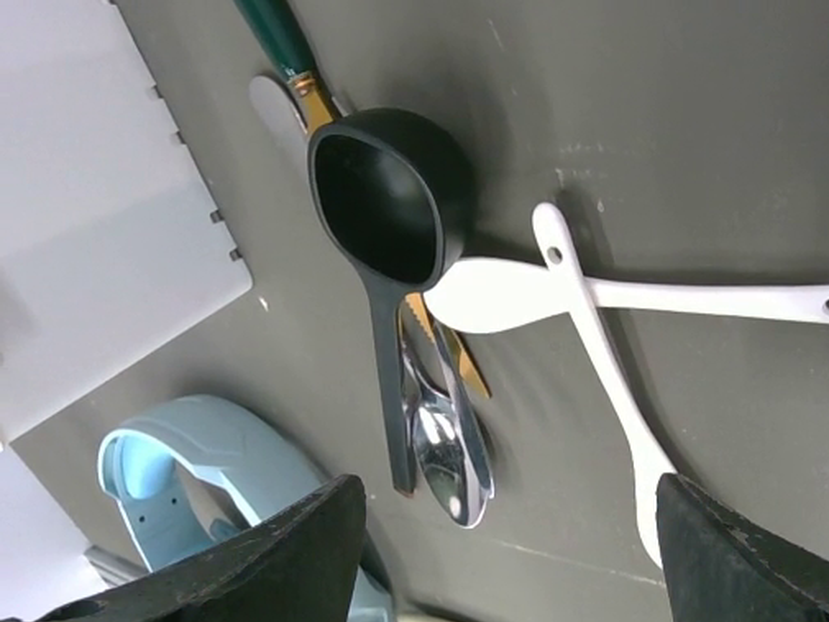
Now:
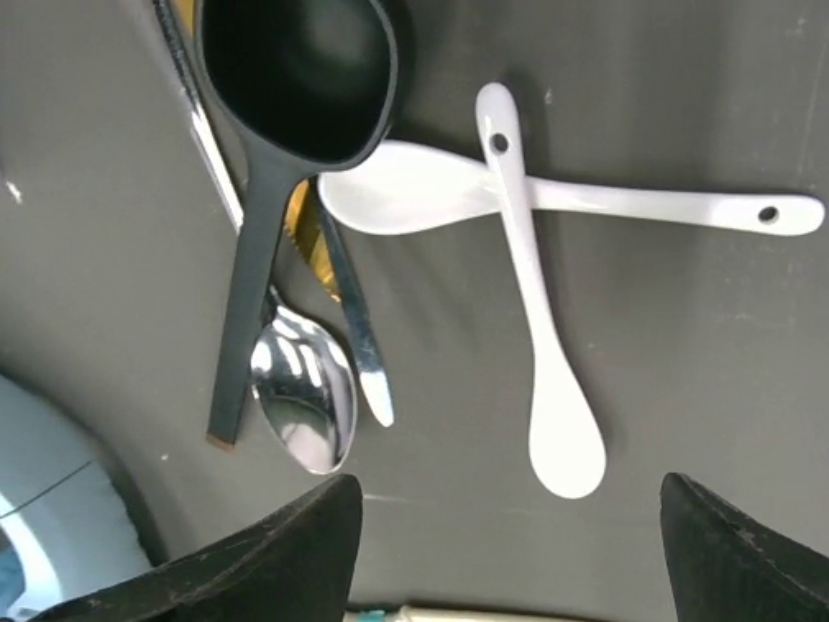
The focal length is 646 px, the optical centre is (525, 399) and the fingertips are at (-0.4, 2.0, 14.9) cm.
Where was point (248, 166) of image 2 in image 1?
[366, 291]
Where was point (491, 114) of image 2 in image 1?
[545, 230]
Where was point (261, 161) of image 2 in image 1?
[372, 287]
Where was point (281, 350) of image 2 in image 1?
[429, 424]
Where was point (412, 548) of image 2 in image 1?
[561, 599]
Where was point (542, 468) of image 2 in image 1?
[648, 543]
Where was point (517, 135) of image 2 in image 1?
[570, 246]
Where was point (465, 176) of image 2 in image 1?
[535, 283]
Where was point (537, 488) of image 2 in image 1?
[649, 560]
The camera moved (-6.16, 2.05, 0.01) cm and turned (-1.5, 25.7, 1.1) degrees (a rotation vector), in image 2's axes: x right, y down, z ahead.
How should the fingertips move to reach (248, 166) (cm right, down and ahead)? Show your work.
In image 1: (366, 291)
Lens distortion: small
Corrected for the turn = (366, 291) rotated by (1.5, -25.7, -1.1) degrees = (-13, 250)
Parallax in x = -13 - 248 = -261 px
Pixels from centre = -13 - 525 = -538 px
Depth = (focal length · move right - pixels from centre · move ahead) / parallax = (646 · (-6.16) - (-538) · 0.01) / (-261) = (-3979.36 - (-5.38)) / (-261) = -3973.98 / (-261) = 15.2 cm
Right of the camera = (x - centre x) · depth / focal length = (248 - 525) · 15.2 / 646 = -6.5 cm
Down from the camera = (y - centre y) · depth / focal length = (166 - 399) · 15.2 / 646 = -5.5 cm
Offset = (right, down, depth) - fingertips = (-6.5, -5.5, 15.2) - (-0.4, 2.0, 14.9) = (-6.1, -7.5, 0.3) cm
Between the fingers? no
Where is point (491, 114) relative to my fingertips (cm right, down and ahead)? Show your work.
In image 1: (545, 230)
Lens distortion: small
Corrected for the turn = (545, 230) rotated by (1.5, -25.7, -1.1) degrees = (233, 197)
Parallax in x = 233 - 491 = -258 px
Pixels from centre = 233 - 525 = -292 px
Depth = (focal length · move right - pixels from centre · move ahead) / parallax = (646 · (-6.16) - (-292) · 0.01) / (-258) = (-3979.36 - (-2.92)) / (-258) = -3976.44 / (-258) = 15.4 cm
Right of the camera = (x - centre x) · depth / focal length = (491 - 525) · 15.4 / 646 = -0.8 cm
Down from the camera = (y - centre y) · depth / focal length = (114 - 399) · 15.4 / 646 = -6.8 cm
Offset = (right, down, depth) - fingertips = (-0.8, -6.8, 15.4) - (-0.4, 2.0, 14.9) = (-0.4, -8.8, 0.5) cm
Between the fingers? no
